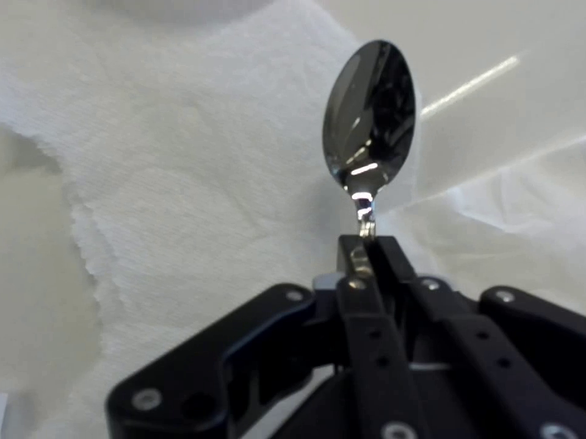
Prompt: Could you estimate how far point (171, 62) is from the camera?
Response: 19.8 cm.

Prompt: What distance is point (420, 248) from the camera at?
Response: 20.7 cm.

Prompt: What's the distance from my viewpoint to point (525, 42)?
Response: 21.3 cm.

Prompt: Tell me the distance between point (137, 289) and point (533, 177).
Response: 18.8 cm.

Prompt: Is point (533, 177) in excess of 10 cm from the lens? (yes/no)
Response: Yes.

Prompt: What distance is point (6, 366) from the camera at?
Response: 19.3 cm.

